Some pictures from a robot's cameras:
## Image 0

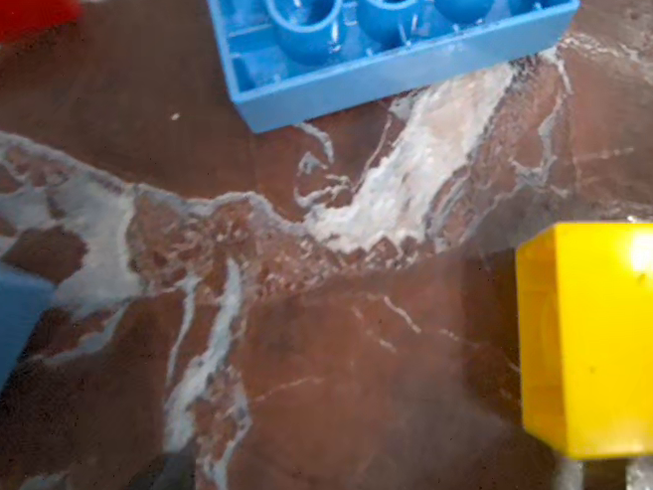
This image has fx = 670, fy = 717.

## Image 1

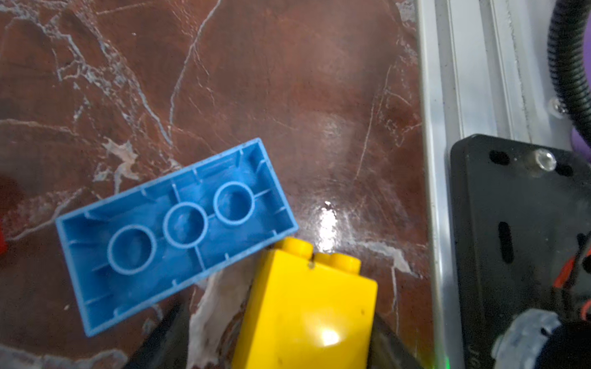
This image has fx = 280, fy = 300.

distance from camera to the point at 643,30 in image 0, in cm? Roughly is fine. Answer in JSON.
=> {"value_cm": 13}
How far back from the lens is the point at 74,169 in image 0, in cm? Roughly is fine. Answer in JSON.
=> {"value_cm": 14}
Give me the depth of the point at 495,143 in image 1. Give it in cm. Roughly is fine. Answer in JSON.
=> {"value_cm": 14}
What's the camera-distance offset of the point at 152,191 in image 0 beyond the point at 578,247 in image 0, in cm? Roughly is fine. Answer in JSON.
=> {"value_cm": 4}
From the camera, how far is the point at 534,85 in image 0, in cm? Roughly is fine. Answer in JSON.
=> {"value_cm": 13}
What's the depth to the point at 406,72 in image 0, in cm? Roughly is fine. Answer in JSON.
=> {"value_cm": 12}
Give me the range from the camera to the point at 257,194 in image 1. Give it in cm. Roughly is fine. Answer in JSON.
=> {"value_cm": 10}
